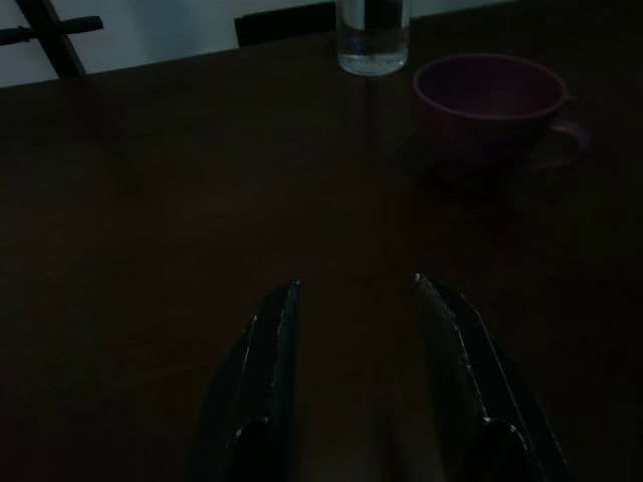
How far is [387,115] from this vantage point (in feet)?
1.269

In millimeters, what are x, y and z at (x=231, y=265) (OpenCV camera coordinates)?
(-60, 16, 264)

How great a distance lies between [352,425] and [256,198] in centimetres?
18.0

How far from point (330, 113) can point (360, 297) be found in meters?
0.226

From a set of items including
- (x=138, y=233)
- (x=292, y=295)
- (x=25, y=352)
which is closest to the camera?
(x=292, y=295)

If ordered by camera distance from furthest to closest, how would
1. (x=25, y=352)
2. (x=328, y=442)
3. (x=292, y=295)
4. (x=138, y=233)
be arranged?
1. (x=138, y=233)
2. (x=25, y=352)
3. (x=328, y=442)
4. (x=292, y=295)

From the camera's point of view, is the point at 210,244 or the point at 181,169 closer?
the point at 210,244

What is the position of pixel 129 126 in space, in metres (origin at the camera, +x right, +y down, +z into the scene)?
(-0.199, -0.117, 0.414)

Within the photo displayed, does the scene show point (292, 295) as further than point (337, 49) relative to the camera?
No

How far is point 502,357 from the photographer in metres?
0.076

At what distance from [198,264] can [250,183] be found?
86 millimetres

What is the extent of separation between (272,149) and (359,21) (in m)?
0.176

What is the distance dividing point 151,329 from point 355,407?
0.410 ft

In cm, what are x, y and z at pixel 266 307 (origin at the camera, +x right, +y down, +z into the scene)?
(-1.3, 1.4, 8.9)

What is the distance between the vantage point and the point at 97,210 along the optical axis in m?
0.320

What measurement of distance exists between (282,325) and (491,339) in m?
0.041

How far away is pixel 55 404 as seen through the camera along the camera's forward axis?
0.209 metres

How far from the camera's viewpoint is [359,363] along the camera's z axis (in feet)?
0.679

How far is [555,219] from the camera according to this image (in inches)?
10.66

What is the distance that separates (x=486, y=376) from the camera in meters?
0.073

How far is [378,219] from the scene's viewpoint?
285mm

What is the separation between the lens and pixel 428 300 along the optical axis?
95 mm
